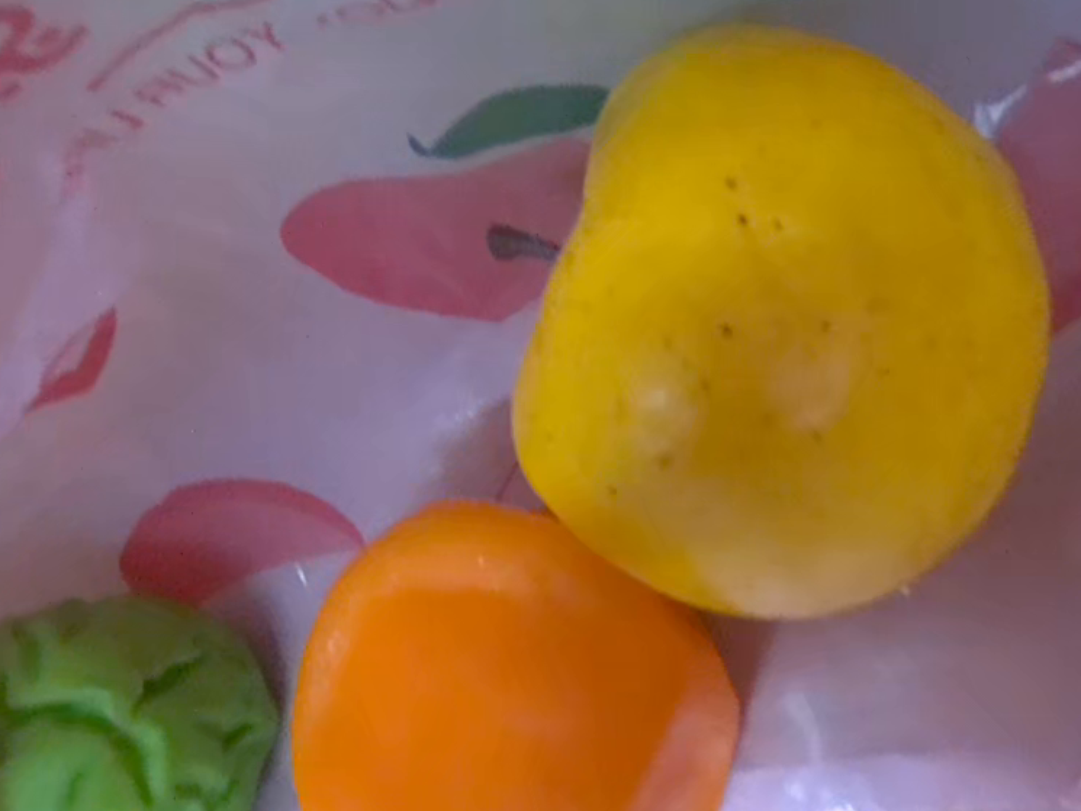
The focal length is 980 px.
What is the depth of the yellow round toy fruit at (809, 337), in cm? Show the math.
Real size ≈ 6.1 cm
Edge pixels: (559, 258), (1033, 408)
Size in the image = √((1033 − 559)² + (408 − 258)²) = 497 px
Distance from the camera = focal length × real size / size in the image = 980 × 6.1 / 497 = 12.0 cm
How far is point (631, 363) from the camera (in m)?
0.118
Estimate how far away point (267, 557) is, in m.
0.224
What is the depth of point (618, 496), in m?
0.125
